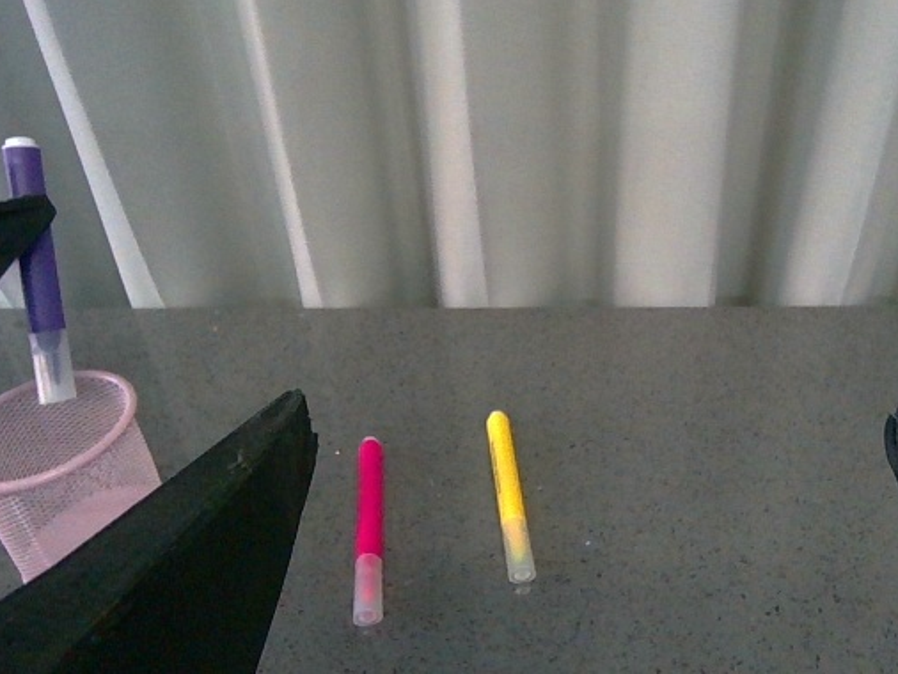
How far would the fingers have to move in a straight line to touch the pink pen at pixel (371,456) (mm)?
roughly 408 mm
